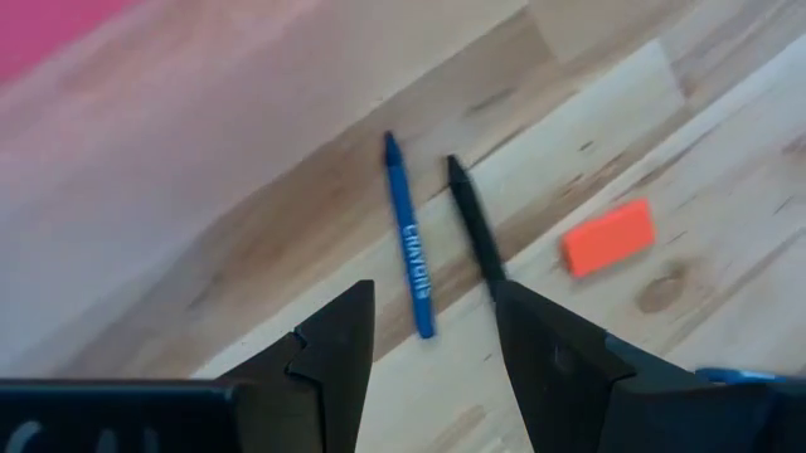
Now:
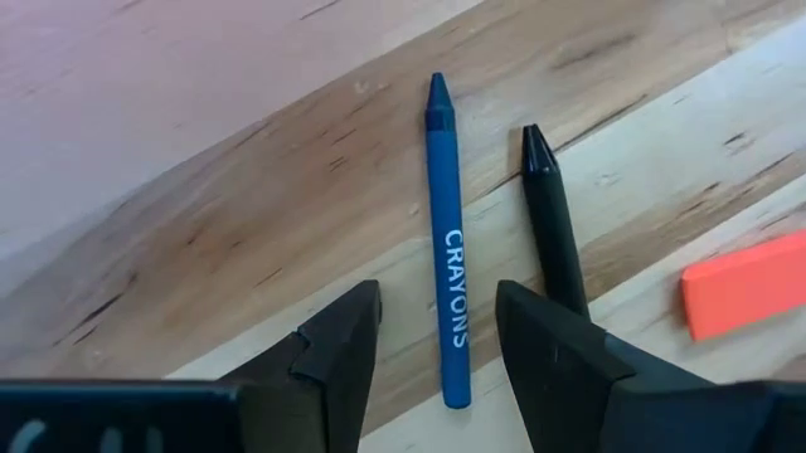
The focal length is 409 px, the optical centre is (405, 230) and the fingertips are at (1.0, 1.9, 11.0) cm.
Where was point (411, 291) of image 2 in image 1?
[388, 266]
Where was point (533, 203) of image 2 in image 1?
[460, 202]
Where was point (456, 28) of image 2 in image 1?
[399, 100]
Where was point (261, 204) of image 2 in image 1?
[291, 223]
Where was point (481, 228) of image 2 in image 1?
[429, 221]
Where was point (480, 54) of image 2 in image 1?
[416, 114]
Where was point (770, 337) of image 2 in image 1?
[630, 272]
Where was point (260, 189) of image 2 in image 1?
[289, 214]
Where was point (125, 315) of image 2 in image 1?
[213, 301]
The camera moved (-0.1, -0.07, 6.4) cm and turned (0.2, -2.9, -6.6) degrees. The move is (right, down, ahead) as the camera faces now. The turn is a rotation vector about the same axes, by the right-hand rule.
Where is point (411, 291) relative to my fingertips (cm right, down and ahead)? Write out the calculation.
In image 1: (388, 266)
Lens distortion: small
Corrected for the turn = (388, 266) rotated by (-0.2, 2.9, 6.6) degrees = (405, 266)
Disparity in y = 266 - 291 = -25 px
Pixels from centre = 266 - 230 = 36 px
Depth = (focal length * move down - pixels from centre * move ahead) / disparity = (409 * (-0.07) - 36 * 6.4) / (-25) = (-28.63 - 230.4) / (-25) = -259.03 / (-25) = 10.4 cm
Right of the camera = (x - centre x) * depth / focal length = (411 - 405) * 10.4 / 409 = 0.2 cm
Down from the camera = (y - centre y) * depth / focal length = (291 - 230) * 10.4 / 409 = 1.6 cm
From the fingertips = (right, down, depth) - fingertips = (0.2, 1.6, 10.4) - (1.0, 1.9, 11.0) = (-0.8, -0.3, -0.6) cm
Between the fingers? yes
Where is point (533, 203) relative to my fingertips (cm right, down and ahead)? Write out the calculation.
In image 1: (460, 202)
Lens distortion: small
Corrected for the turn = (460, 202) rotated by (-0.2, 2.9, 6.6) degrees = (484, 211)
Disparity in x = 484 - 533 = -49 px
Pixels from centre = 484 - 405 = 79 px
Depth = (focal length * move right - pixels from centre * move ahead) / disparity = (409 * (-0.1) - 79 * 6.4) / (-49) = (-40.9 - 505.6) / (-49) = -546.5 / (-49) = 11.2 cm
Right of the camera = (x - centre x) * depth / focal length = (533 - 405) * 11.2 / 409 = 3.5 cm
Down from the camera = (y - centre y) * depth / focal length = (203 - 230) * 11.2 / 409 = -0.7 cm
From the fingertips = (right, down, depth) - fingertips = (3.5, -0.7, 11.2) - (1.0, 1.9, 11.0) = (2.5, -2.6, 0.2) cm
Between the fingers? no
